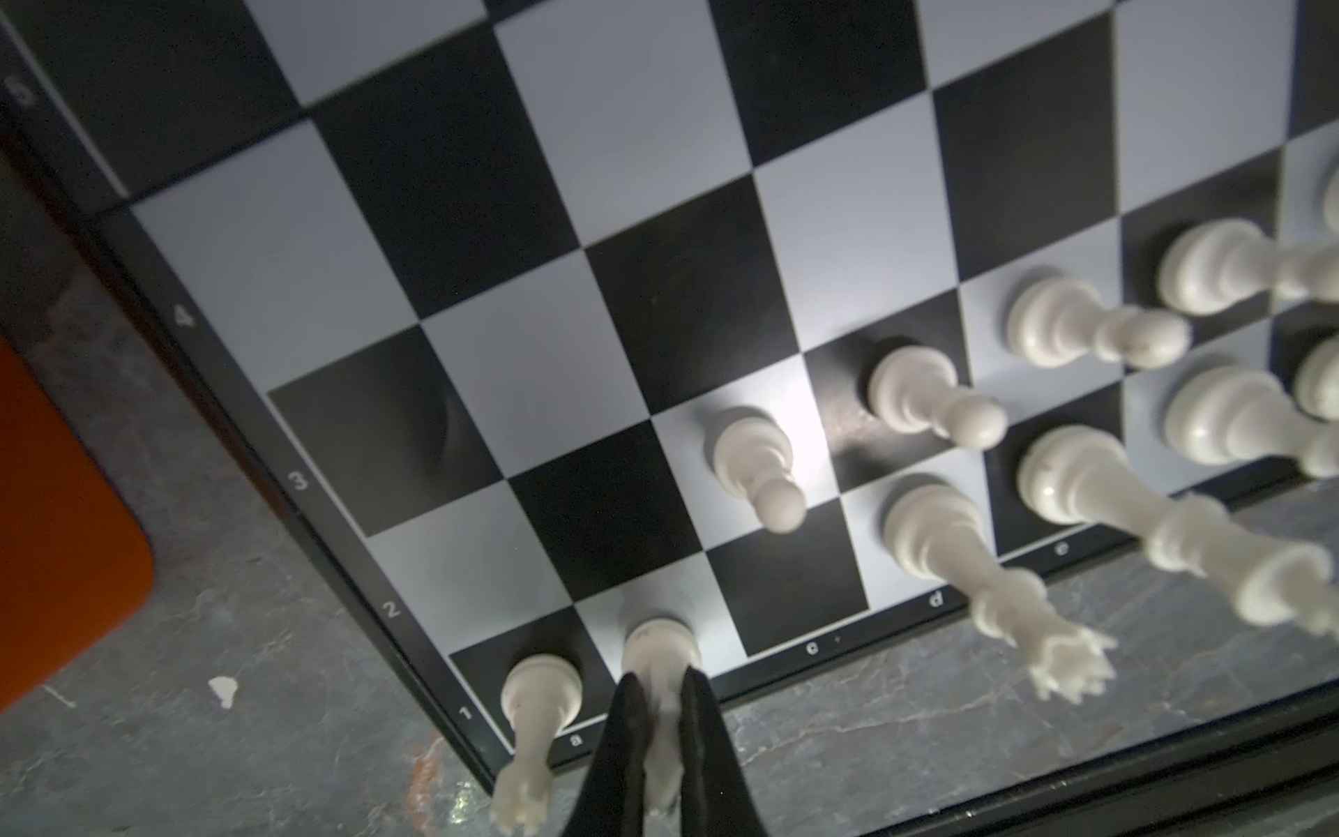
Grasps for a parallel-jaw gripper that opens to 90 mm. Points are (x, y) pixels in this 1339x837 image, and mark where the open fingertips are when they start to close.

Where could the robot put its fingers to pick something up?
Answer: [[1002, 361], [1130, 276]]

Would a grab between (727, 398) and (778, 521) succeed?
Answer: Yes

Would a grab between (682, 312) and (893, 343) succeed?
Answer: No

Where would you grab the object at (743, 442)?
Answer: [[683, 353], [815, 558]]

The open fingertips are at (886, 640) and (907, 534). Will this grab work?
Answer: No

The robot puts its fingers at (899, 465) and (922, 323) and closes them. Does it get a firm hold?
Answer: Yes

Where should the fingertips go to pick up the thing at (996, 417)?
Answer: [[856, 412], [980, 375]]

